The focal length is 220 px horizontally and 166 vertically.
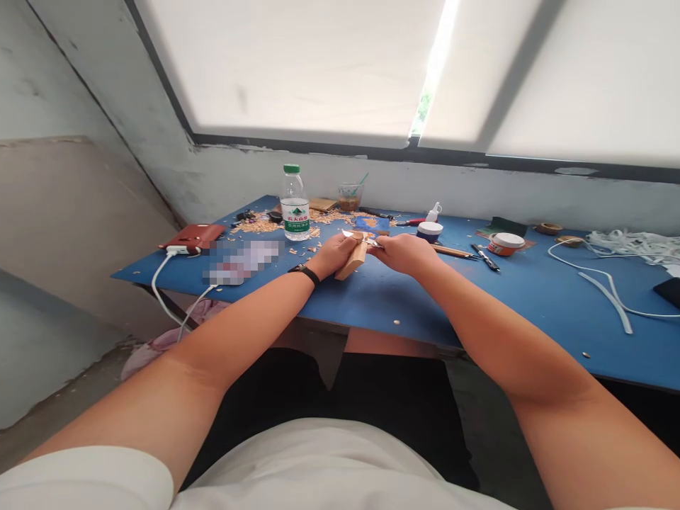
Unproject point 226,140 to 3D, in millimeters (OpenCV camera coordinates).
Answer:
(-412, -554, 835)

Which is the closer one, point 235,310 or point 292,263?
point 235,310

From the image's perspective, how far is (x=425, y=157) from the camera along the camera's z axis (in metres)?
0.677

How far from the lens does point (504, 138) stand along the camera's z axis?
23.52 inches

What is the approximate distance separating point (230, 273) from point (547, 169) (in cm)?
93.7

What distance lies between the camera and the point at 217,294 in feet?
1.351

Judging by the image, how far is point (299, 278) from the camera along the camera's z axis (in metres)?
0.364

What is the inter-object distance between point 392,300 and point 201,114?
3.282 feet

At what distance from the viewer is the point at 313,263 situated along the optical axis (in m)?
0.392

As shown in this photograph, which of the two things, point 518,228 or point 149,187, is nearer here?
point 518,228

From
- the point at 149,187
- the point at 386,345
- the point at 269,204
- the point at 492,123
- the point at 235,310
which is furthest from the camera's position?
the point at 149,187

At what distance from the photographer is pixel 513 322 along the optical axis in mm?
268

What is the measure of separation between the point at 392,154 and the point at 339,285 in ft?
1.929

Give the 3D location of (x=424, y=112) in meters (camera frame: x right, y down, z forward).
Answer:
(0.235, -0.523, 0.612)

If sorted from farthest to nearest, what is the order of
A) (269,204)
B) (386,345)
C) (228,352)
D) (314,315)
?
1. (269,204)
2. (386,345)
3. (314,315)
4. (228,352)

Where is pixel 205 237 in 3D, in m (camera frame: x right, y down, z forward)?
(-0.320, -0.054, 0.543)

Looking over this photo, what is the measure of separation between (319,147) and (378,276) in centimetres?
61.6

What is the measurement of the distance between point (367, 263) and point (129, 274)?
49.6 cm

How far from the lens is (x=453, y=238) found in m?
0.623

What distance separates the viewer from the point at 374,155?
708 millimetres

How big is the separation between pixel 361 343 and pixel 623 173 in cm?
95.4

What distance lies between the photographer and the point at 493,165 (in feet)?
2.133

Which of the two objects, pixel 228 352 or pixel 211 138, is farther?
pixel 211 138
